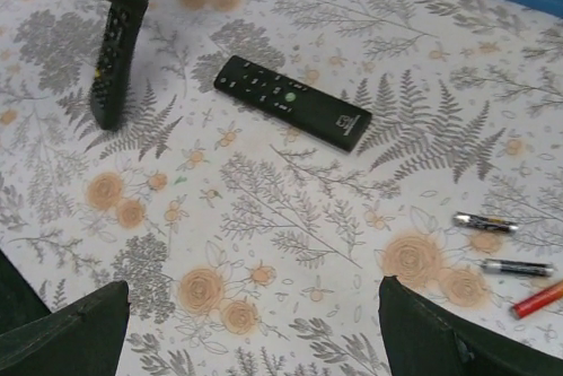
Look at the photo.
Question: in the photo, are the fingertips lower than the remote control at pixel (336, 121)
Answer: Yes

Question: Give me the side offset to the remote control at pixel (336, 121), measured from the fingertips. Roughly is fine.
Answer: 67 millimetres right

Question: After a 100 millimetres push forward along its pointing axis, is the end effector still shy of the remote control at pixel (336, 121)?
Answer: Yes

